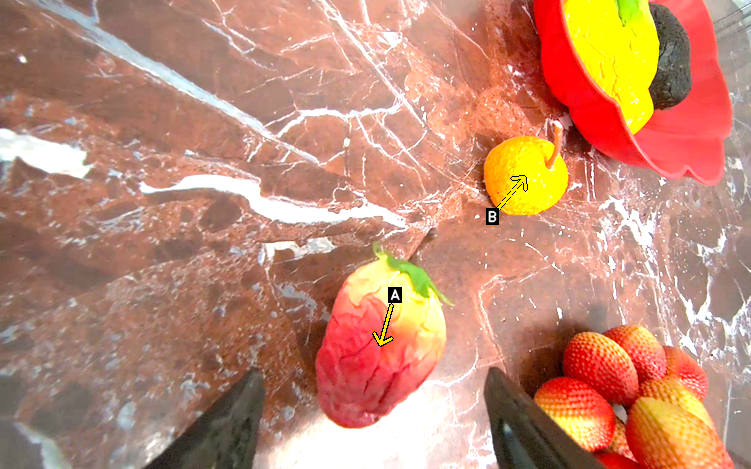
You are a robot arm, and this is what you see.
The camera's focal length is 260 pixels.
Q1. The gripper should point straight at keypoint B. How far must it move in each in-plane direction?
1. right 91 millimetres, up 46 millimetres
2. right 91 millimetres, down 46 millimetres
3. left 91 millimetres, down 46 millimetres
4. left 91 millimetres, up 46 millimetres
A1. 1

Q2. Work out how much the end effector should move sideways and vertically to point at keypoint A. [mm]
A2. right 3 millimetres, up 11 millimetres

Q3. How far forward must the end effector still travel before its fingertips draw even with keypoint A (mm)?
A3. 7 millimetres

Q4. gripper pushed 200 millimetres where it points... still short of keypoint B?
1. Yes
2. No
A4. 2

